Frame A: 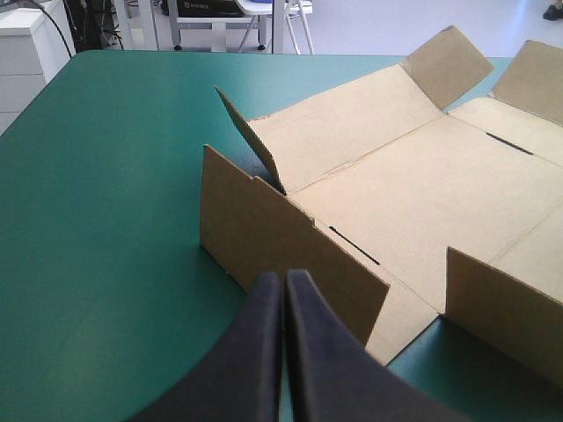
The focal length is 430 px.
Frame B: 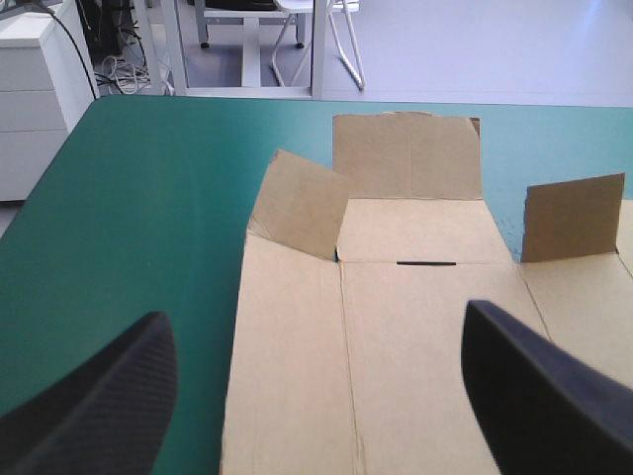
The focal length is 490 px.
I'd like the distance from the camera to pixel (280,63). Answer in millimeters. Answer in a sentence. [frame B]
Looking through the camera, pixel (280,63) is about 2644 millimeters away.
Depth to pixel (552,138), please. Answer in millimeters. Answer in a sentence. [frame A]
The camera sees pixel (552,138) at a depth of 545 millimeters.
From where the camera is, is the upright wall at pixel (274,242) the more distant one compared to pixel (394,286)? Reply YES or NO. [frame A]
NO
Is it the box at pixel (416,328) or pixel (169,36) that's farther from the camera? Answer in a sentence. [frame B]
Checking the box at pixel (416,328) against pixel (169,36), the farther from the camera turns out to be pixel (169,36).
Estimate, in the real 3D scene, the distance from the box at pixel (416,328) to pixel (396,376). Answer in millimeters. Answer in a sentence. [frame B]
Measured point to point, the box at pixel (416,328) and pixel (396,376) are 54 millimeters apart.
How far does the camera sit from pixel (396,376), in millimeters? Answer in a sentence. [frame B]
Pixel (396,376) appears at a camera distance of 404 millimeters.
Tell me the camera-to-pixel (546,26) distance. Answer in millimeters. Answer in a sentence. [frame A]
Along the camera's viewing axis, pixel (546,26) is 2977 millimeters out.
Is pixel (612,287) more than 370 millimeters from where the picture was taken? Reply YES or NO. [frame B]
YES
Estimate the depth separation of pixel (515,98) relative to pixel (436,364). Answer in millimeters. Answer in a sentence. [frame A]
Subtracting the depth of pixel (436,364) from that of pixel (515,98) gives 286 millimeters.
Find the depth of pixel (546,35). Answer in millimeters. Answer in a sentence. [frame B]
From where the picture was taken, pixel (546,35) is about 2908 millimeters away.
